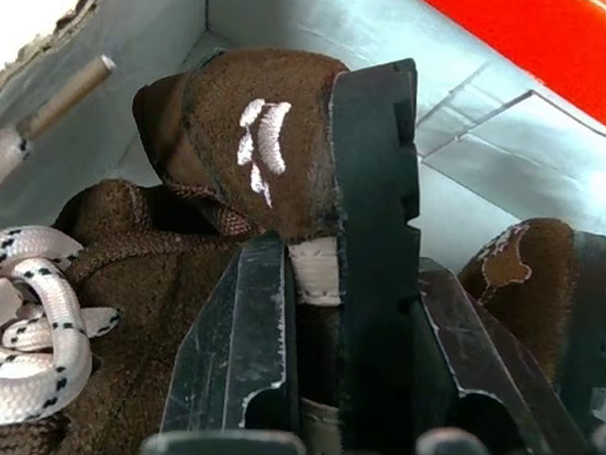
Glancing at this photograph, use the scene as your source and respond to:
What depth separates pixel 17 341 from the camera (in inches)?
3.54

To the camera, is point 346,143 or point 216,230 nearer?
point 346,143

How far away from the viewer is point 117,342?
0.10 meters

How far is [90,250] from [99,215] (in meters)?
0.01

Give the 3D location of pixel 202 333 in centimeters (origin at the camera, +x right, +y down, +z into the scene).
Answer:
(-1.4, 1.4, 7.3)

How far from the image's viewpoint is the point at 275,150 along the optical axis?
0.09m

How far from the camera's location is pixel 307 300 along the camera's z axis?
0.09 m

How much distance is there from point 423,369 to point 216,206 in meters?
0.05

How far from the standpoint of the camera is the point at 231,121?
0.10 m

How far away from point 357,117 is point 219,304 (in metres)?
0.04

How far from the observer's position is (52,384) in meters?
0.09

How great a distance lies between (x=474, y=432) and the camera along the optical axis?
6.6 cm

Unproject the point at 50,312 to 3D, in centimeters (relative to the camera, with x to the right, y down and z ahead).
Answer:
(-4.3, 1.5, 9.1)

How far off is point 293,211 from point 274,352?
0.095ft

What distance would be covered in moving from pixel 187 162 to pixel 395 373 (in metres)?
0.06

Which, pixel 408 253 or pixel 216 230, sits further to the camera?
pixel 216 230

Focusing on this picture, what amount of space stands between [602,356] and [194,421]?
0.278 ft

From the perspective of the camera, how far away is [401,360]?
79 millimetres

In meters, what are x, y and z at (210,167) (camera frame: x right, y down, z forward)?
(-0.017, -0.011, 0.100)

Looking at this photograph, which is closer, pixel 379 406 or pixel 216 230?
pixel 379 406

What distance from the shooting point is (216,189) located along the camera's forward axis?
0.334 feet
